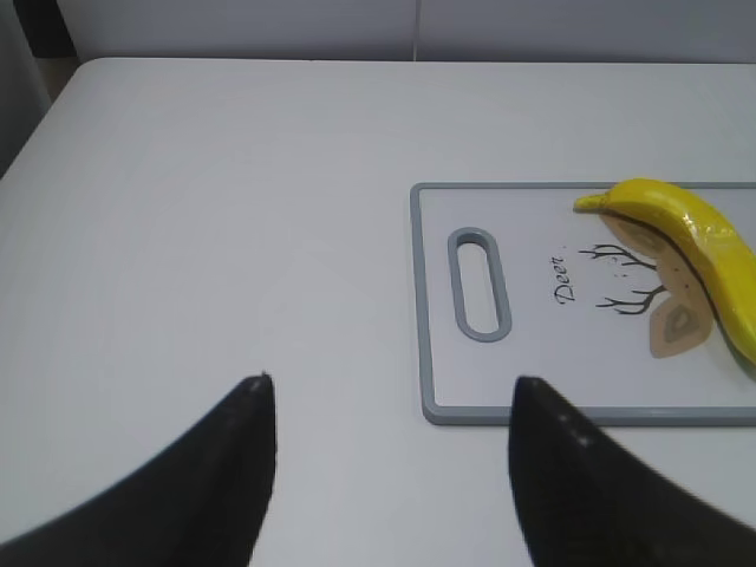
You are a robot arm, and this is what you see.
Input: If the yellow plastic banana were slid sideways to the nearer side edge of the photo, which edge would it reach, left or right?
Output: Right.
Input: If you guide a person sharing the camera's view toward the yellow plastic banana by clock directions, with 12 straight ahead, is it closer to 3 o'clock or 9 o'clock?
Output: 3 o'clock.
